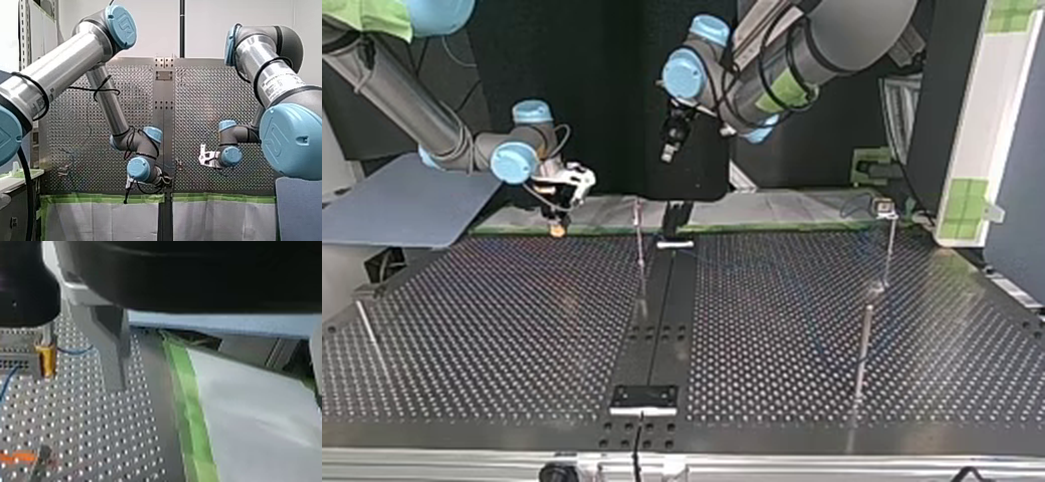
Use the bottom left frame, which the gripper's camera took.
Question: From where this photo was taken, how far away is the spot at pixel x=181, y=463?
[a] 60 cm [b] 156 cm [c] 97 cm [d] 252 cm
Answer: a

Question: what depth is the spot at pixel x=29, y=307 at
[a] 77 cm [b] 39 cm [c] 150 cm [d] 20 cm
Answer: b

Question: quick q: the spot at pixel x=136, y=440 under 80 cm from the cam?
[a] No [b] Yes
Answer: b

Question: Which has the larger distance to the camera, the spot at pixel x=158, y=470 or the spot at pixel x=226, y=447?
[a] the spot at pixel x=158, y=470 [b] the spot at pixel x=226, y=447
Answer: b

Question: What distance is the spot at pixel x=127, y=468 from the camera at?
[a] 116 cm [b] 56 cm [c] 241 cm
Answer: b

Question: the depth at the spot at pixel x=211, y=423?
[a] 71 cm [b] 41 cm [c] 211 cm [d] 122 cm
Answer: a

